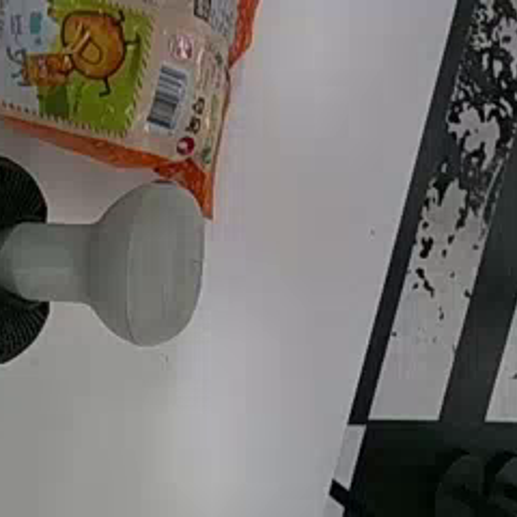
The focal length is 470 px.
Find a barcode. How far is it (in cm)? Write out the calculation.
Location: (173, 78)
Edge pixels: (161, 127), (177, 69)
Size in the image = √((177 − 161)² + (127 − 69)²) = 60 px
Physical size ≈ 3.2 cm
Depth = focal length × physical size ÷ size in the image = 470 × 3.2 ÷ 60 = 25.1 cm
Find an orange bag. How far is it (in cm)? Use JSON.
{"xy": [98, 72], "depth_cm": 24.0}
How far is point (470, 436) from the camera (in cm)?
192.5
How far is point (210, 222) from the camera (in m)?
0.361
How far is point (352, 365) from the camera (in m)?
0.455
